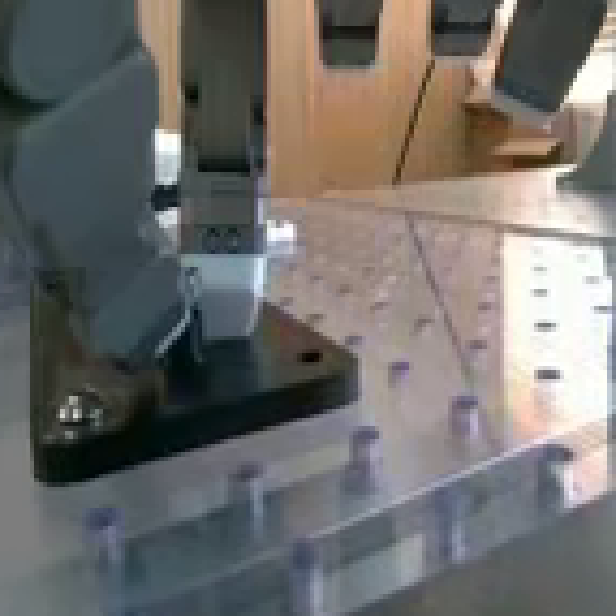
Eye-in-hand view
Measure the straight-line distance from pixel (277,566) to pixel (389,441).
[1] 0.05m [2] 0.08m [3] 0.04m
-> 3
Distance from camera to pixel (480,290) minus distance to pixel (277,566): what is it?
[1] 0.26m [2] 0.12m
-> 2
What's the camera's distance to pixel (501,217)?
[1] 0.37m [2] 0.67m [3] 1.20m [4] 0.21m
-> 1
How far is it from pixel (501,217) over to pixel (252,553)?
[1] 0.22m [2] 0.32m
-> 2
